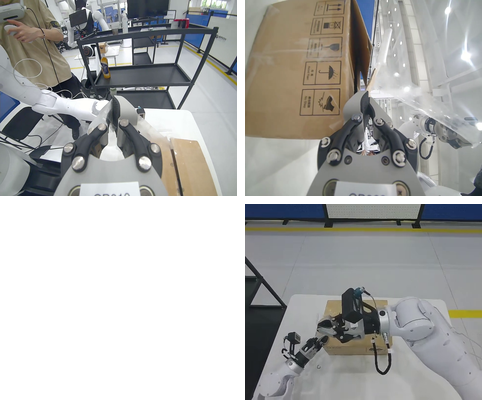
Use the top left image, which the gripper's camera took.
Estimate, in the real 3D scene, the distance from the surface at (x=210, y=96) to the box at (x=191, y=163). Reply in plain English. The vector from the surface at (x=210, y=96) to the box at (x=191, y=163) has a length of 1.730 m.
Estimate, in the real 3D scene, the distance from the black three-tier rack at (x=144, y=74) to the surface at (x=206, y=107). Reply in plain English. The vector from the black three-tier rack at (x=144, y=74) to the surface at (x=206, y=107) has a length of 1.228 m.
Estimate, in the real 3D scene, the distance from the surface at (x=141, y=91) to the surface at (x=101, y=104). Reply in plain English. The vector from the surface at (x=141, y=91) to the surface at (x=101, y=104) has a length of 0.773 m.
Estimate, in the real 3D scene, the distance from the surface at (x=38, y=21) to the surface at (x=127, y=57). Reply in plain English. The vector from the surface at (x=38, y=21) to the surface at (x=127, y=57) has a length of 2.290 m.
